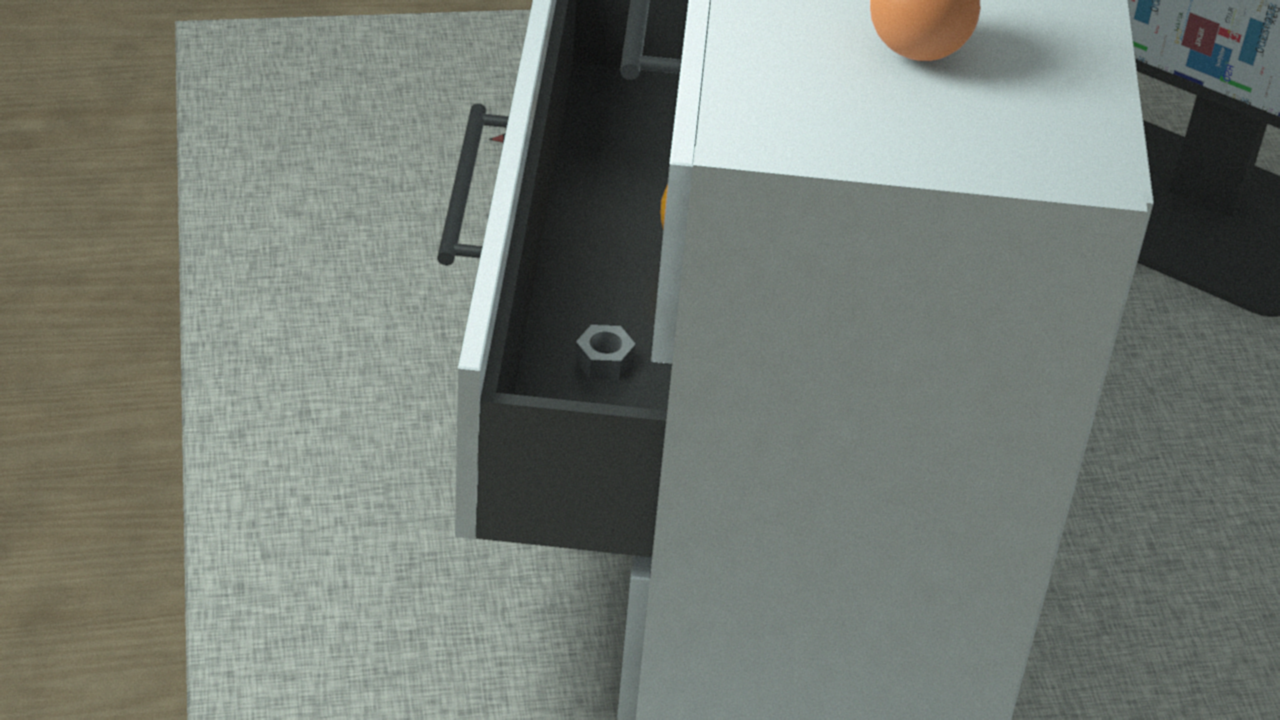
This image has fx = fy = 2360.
Am I right that pixel x=1068, y=450 is closer to the camera than pixel x=285, y=263, or not? True or false?

true

Am I right that the nut at x=607, y=343 is closer to the camera than pixel x=1181, y=191, or not? True or false?

true

Am I right that pixel x=595, y=179 is closer to the camera than pixel x=1227, y=175, or not? True or false?

true

Am I right that pixel x=655, y=199 is closer to the camera than pixel x=689, y=189, or not? True or false?

false

Could you work out the distance between the nut at x=607, y=343 and pixel x=595, y=179? Roughly is fine.

0.2 m

Quick check: how far is pixel x=285, y=263 from pixel x=689, y=189? Roughly is fine.

0.7 m

what is distance between pixel x=655, y=199 and pixel x=1181, y=191
Roughly is fine.

0.5 m

